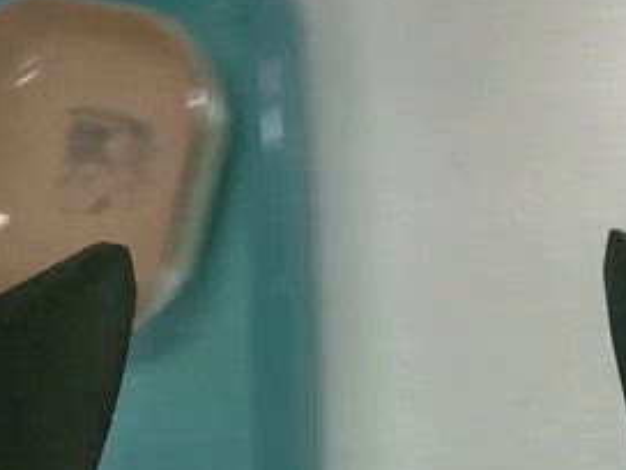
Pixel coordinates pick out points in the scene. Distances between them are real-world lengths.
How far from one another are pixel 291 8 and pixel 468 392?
0.187 metres

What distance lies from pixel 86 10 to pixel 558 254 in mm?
232

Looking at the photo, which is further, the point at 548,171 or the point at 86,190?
the point at 86,190

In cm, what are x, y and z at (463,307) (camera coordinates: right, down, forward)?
(6.1, 2.9, 36.6)

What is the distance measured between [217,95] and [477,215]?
12.1 cm

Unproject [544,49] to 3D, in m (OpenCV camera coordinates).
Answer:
(0.094, -0.075, 0.357)

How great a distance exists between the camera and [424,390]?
0.371 m

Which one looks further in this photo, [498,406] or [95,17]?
[95,17]

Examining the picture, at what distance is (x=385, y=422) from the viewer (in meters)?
0.378

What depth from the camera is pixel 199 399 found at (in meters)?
0.418

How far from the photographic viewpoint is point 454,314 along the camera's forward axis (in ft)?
1.205

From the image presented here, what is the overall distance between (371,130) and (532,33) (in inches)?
3.13

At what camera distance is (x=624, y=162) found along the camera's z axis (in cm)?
34.0

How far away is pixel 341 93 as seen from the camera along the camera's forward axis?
0.397 meters

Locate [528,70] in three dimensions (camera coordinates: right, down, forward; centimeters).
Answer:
(8.7, -6.7, 35.9)

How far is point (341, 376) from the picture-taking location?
388 millimetres

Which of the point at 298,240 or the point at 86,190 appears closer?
the point at 298,240

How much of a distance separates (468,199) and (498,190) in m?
0.013

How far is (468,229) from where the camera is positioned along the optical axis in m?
0.367

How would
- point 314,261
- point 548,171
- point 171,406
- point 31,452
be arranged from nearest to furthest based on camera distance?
point 31,452
point 548,171
point 314,261
point 171,406

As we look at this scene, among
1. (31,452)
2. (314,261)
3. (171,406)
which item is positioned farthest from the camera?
(171,406)

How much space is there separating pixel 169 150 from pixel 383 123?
0.303 ft

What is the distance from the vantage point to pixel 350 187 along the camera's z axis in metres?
0.392
